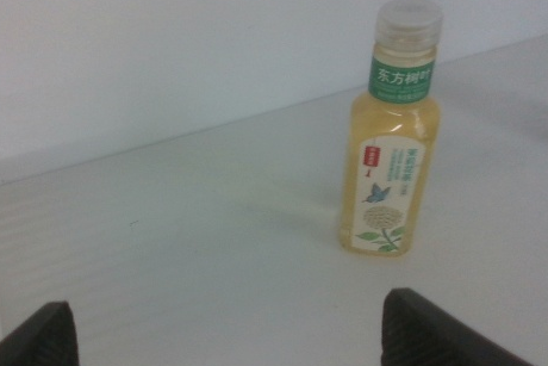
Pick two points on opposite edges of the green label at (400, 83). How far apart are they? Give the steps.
Physical size ~ 2.4 cm
Opposite edges: (399, 103), (401, 68)
Apparent size = sqrt((401 - 399)**2 + (103 - 68)**2) = 35 px
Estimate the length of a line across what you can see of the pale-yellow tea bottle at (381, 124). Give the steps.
Physical size ~ 5.8 cm
Opposite edges: (350, 122), (437, 130)
Apparent size = sqrt((437 - 350)**2 + (130 - 122)**2) = 87 px
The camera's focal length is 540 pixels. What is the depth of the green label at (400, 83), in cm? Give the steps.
Depth = focal length * physical size / apparent size = 540 * 2.4 / 35 = 37.0 cm
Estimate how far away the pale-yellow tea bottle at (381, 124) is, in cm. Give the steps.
Depth = focal length * physical size / apparent size = 540 * 5.8 / 87 = 36.0 cm
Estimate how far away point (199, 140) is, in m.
0.614
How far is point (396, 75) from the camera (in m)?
0.353
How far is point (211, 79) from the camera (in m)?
0.596
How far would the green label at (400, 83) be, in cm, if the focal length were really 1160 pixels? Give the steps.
Depth = focal length * physical size / apparent size = 1160 * 2.4 / 35 = 79.5 cm
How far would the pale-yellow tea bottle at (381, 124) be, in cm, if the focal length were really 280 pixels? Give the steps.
Depth = focal length * physical size / apparent size = 280 * 5.8 / 87 = 18.7 cm
